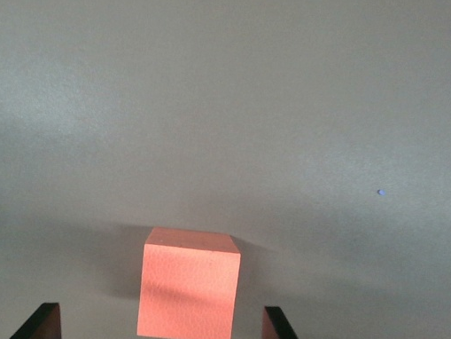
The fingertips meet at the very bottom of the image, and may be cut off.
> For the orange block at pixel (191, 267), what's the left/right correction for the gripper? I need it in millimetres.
15 mm to the right
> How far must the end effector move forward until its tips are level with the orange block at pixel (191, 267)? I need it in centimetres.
4.9 cm
